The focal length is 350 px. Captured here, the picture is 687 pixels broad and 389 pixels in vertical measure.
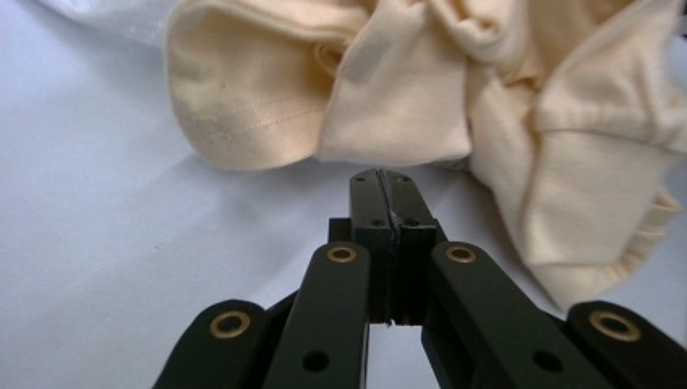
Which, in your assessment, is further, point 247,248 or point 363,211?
point 247,248

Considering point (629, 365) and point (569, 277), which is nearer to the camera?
point (629, 365)

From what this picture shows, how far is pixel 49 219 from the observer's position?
0.363 feet

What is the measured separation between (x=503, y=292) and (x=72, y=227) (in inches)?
4.95

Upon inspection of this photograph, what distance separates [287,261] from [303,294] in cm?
6.6

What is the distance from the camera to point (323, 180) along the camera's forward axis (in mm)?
149

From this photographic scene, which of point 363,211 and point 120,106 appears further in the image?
point 120,106

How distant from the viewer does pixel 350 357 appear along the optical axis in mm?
49

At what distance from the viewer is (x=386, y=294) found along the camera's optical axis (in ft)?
0.274

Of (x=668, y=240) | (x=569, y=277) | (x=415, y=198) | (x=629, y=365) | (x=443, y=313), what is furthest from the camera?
(x=668, y=240)

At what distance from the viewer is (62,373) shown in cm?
9.6

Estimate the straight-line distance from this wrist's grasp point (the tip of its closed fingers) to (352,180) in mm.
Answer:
13

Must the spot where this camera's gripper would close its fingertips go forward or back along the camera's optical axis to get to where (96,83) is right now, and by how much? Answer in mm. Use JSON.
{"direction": "forward", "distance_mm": 22}

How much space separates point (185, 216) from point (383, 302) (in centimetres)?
7.8

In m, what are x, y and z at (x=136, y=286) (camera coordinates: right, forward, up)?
(-0.065, 0.110, -0.029)

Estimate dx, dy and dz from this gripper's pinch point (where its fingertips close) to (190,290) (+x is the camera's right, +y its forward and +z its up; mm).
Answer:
(-60, 0, -25)

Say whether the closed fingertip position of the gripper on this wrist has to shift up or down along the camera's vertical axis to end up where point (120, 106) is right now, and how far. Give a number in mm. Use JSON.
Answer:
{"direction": "up", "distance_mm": 40}

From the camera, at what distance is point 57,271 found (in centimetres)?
10.6

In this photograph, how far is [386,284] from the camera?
83mm

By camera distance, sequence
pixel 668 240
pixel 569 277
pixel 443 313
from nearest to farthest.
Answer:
pixel 443 313
pixel 569 277
pixel 668 240

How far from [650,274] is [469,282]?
0.188 m

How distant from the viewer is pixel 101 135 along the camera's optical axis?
12.7 cm

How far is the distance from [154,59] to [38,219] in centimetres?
7.8

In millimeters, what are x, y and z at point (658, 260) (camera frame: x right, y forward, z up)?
(175, 192, -37)

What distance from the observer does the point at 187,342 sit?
0.054m

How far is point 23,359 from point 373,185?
0.107 m

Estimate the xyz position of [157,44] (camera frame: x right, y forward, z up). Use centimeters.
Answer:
(-7.9, 15.0, 6.4)
